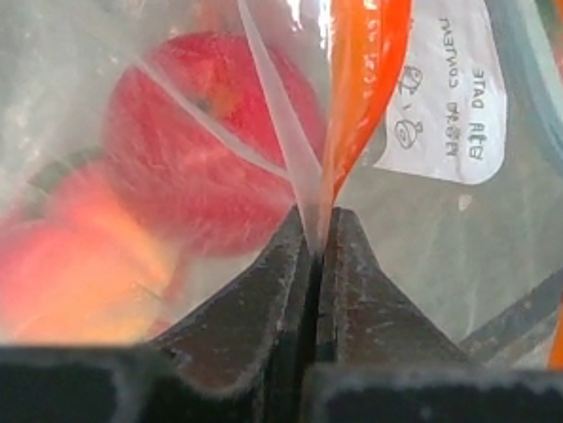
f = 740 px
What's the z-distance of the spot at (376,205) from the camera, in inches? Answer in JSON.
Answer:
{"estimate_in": 16.3}
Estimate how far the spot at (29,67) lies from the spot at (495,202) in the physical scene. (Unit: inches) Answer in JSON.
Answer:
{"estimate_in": 10.7}
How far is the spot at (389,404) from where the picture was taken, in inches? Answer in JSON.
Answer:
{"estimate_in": 1.3}
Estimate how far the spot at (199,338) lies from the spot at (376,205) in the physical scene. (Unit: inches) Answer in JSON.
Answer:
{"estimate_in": 13.4}
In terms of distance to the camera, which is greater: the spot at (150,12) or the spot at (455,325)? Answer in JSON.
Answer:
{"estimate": "spot at (455,325)"}
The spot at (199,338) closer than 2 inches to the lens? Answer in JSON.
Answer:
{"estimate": false}
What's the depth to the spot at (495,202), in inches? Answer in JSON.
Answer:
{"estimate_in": 17.4}
